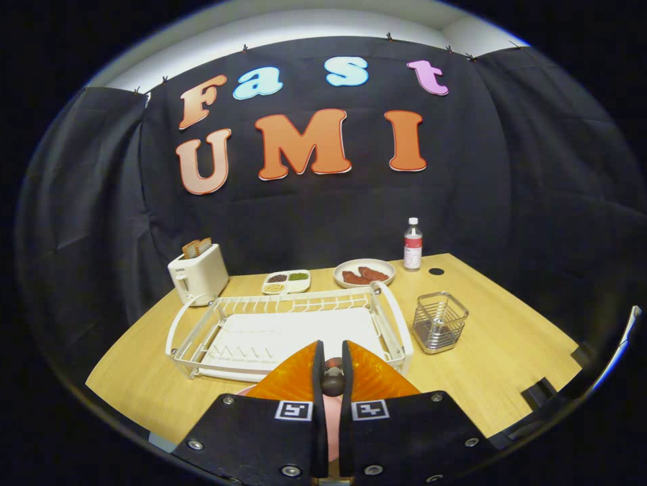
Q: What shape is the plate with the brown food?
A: Round and shallow
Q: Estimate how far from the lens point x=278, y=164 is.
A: Point x=278, y=164 sits 76.0 centimeters from the camera.
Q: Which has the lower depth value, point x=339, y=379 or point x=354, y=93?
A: Looking at point x=339, y=379 and point x=354, y=93, what sits nearer the lens is point x=339, y=379.
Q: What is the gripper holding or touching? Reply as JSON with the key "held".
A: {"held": "a dark rounded object"}
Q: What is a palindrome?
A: A palindrome is a word or phrase that reads the same backwards as forwards, such as "level".
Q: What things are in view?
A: There is a toaster with bread, a divided dish of food, a plate of meat-like food, a bottle, a wire basket and a dish rack on a table, with colourful letters on a black curtain behind.
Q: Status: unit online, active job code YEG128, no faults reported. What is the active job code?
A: The active job code is YEG128.
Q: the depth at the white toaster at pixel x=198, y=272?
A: The white toaster at pixel x=198, y=272 lies at roughly 54.0 centimeters from the camera.
